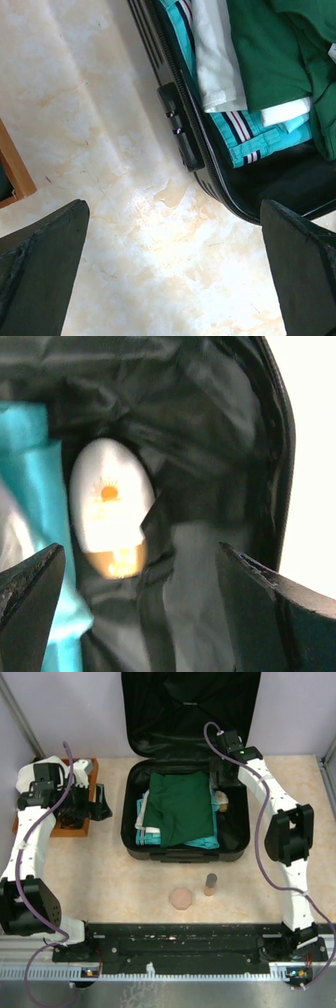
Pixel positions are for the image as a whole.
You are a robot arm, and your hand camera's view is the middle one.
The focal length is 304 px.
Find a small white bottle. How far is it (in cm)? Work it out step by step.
Pixel: (108, 504)
Opposite edges: (107, 578), (115, 441)
Apparent size = sqrt((115 - 107)**2 + (578 - 441)**2) = 137 px
True size ~ 10.0 cm
Distance from the camera = focal length * true size / apparent size = 304 * 10.0 / 137 = 22.2 cm
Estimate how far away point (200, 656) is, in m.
0.225
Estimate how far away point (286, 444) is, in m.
0.126
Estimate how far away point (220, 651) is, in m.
0.212
